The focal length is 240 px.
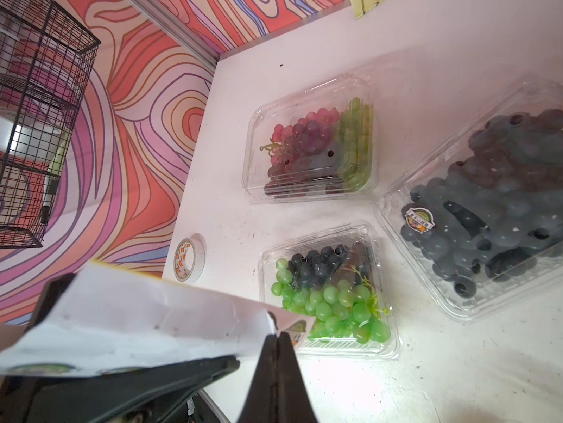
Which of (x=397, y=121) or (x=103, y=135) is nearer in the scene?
(x=397, y=121)

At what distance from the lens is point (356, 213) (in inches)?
13.31

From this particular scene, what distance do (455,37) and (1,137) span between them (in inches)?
25.85

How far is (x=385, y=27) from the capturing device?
371 millimetres

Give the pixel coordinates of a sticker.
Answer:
[297,331]

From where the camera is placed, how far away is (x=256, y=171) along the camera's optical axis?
0.39 m

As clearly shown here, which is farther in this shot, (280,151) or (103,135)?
(103,135)

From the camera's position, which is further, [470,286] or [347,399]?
[347,399]

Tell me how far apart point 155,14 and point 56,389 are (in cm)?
74.8

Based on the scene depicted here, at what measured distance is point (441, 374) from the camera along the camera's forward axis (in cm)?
24.8

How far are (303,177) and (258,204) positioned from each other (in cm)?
15.2

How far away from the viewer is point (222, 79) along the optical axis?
25.49 inches

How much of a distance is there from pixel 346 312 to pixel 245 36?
64.7 cm

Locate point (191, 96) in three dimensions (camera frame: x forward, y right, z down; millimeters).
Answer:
(703, -269, -318)

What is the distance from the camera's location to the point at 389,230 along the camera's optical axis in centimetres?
30.5

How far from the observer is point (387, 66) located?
1.171ft

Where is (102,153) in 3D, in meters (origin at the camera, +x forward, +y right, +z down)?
(0.565, -0.430, -0.129)

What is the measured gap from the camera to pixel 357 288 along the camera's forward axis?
26.6 cm

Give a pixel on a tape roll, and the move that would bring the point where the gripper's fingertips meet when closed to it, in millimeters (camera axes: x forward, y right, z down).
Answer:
[189,258], offset (449, -212, 51)
